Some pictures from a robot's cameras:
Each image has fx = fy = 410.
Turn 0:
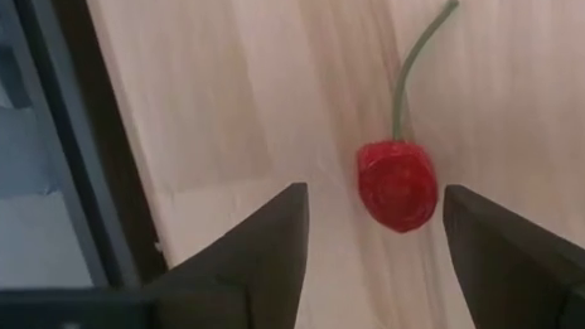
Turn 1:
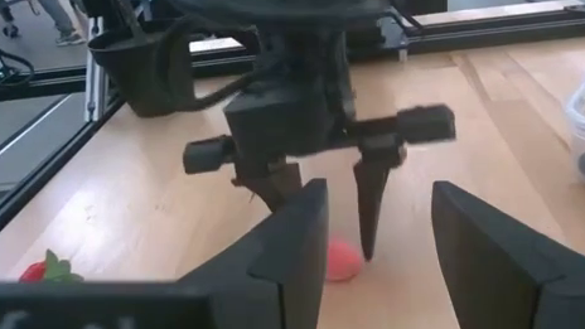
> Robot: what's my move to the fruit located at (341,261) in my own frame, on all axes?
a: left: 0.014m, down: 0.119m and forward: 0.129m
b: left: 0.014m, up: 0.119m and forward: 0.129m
a
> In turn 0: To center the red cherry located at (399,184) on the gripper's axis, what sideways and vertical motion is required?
Right: 0.004m and up: 0.004m.
